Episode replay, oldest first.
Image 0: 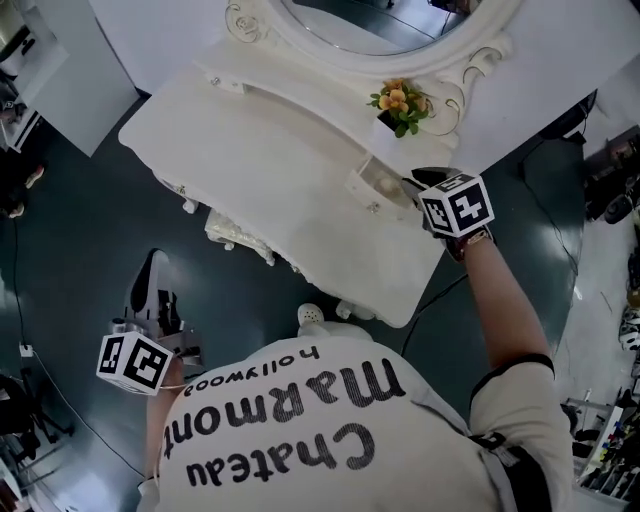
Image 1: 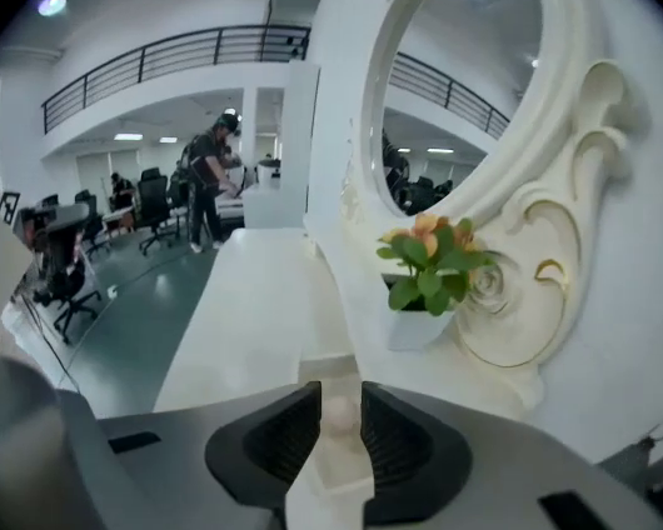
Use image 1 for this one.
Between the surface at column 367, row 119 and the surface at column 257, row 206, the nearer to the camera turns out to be the surface at column 367, row 119.
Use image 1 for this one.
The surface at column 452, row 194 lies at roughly 20.1 cm from the camera.
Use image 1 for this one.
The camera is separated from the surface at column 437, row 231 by 15.2 cm.
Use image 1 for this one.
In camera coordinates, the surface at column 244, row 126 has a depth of 282.5 cm.
